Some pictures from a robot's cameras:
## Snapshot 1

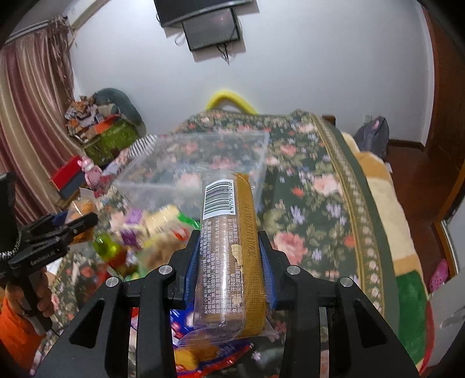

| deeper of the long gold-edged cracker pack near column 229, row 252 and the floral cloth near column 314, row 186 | floral cloth |
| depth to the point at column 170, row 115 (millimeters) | 1503 |
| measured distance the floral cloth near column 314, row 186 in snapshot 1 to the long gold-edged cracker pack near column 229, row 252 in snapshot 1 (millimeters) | 247 |
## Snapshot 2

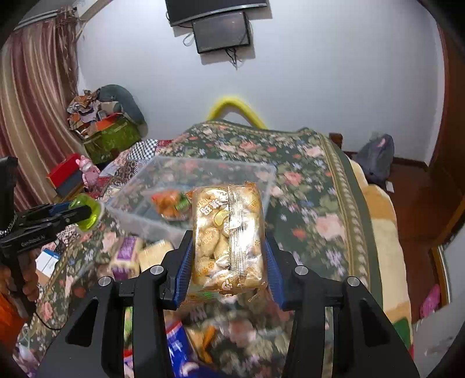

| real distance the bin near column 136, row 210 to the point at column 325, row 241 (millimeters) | 342 |
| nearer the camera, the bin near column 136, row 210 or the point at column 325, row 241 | point at column 325, row 241 |
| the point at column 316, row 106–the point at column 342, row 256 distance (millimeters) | 1306 |
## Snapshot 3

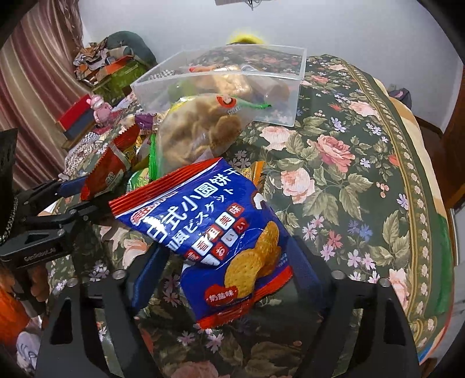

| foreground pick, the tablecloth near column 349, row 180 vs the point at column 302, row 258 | point at column 302, row 258 |
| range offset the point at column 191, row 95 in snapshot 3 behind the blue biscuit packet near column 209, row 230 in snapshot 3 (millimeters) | 126 |
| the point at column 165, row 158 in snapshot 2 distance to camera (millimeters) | 350 |
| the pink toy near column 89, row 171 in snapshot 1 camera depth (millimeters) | 875 |
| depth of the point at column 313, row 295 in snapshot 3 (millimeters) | 63 |
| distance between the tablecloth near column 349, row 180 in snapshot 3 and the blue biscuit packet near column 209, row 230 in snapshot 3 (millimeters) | 142 |
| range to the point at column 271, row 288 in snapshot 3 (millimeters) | 94 |
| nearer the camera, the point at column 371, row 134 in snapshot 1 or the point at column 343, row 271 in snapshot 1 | point at column 343, row 271 in snapshot 1 |
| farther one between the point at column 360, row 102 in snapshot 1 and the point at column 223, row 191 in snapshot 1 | point at column 360, row 102 in snapshot 1 |
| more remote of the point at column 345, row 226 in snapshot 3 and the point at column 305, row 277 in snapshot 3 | point at column 345, row 226 in snapshot 3 |
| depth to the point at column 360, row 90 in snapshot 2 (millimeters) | 924 |
